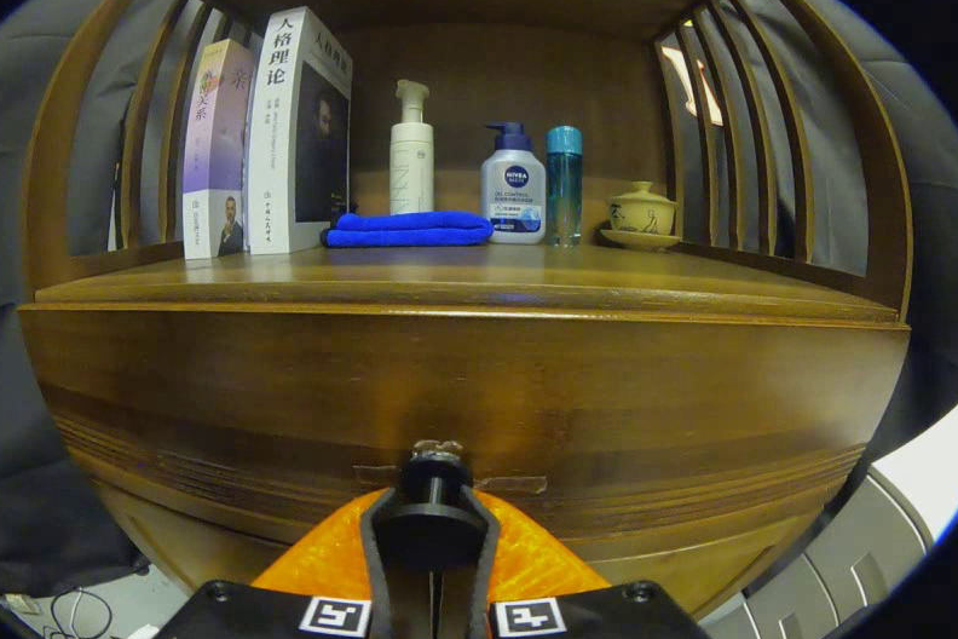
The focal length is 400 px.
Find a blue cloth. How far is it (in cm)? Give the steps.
Location: (436, 228)
Opposite edges: (328, 230), (491, 228)
Span in the image = sqrt((491 - 328)**2 + (230 - 228)**2) = 163 px
Physical span ~ 14.4 cm
Depth = focal length * physical span / span in the image = 400 * 14.4 / 163 = 35.3 cm
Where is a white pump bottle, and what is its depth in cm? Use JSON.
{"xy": [409, 133], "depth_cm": 36.0}
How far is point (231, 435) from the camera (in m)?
0.153
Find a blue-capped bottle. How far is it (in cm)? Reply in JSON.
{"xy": [511, 170], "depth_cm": 36.5}
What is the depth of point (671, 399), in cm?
13.0
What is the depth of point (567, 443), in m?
0.139
